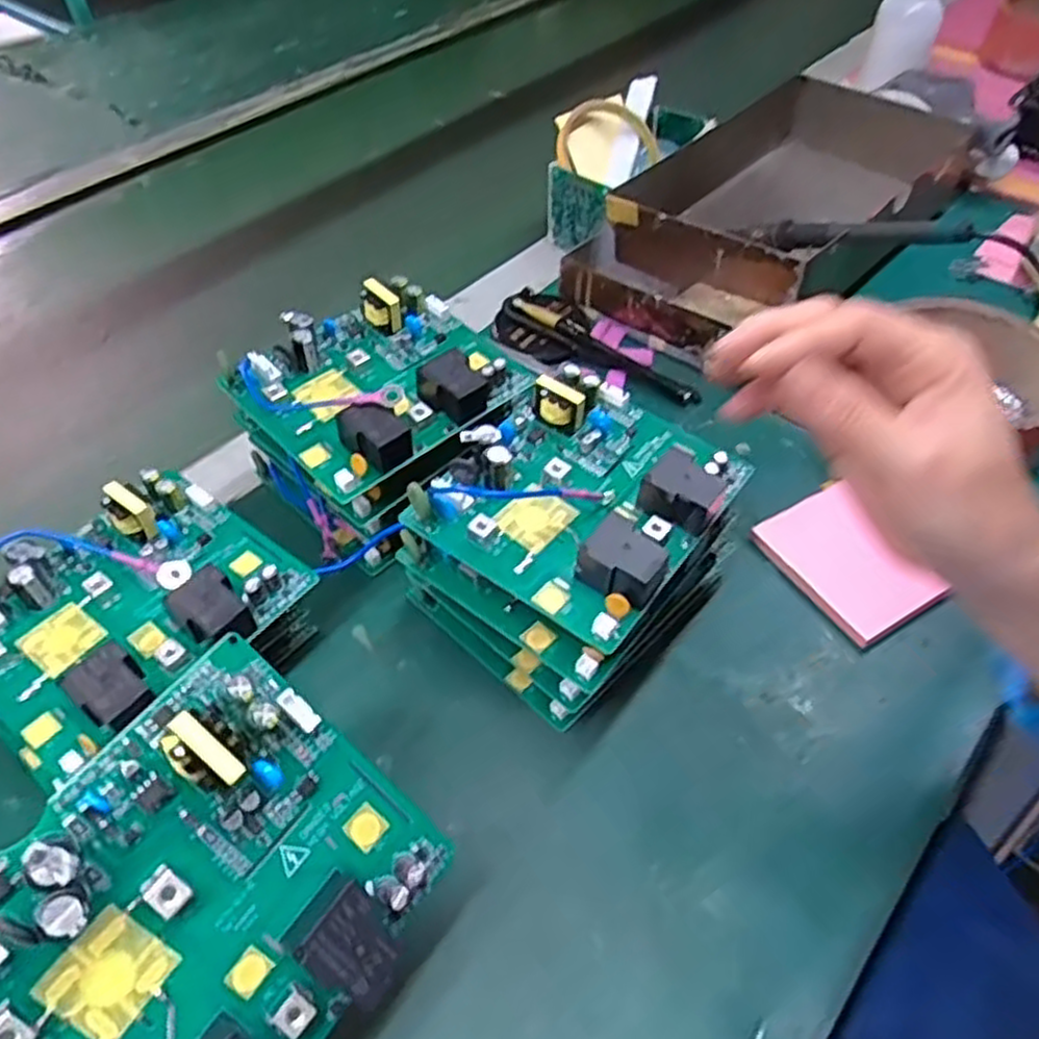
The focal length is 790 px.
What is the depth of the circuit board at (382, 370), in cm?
41.9
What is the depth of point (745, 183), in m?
0.578
